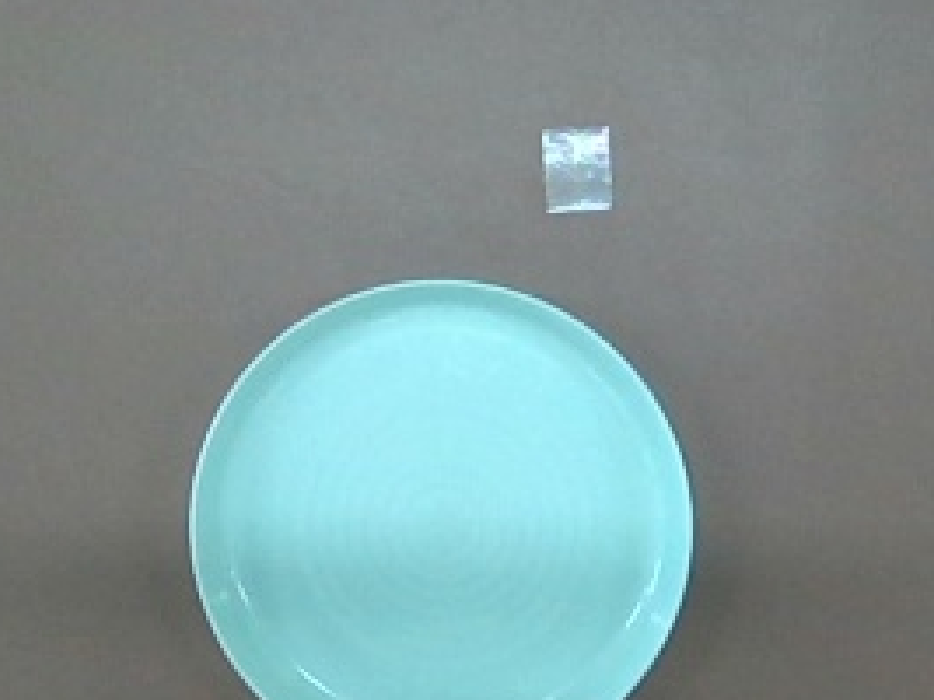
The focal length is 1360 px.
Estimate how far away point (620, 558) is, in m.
0.51
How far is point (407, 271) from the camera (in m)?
0.50
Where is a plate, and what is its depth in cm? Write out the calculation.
Position in the image: (442, 519)
Opposite edges: (190, 526), (690, 526)
Size in the image = 690 - 190 = 500 px
Real size ≈ 18.4 cm
Depth = focal length · real size / size in the image = 1360 · 18.4 / 500 = 50.0 cm
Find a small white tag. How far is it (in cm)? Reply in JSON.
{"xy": [575, 152], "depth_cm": 49.2}
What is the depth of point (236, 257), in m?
0.50
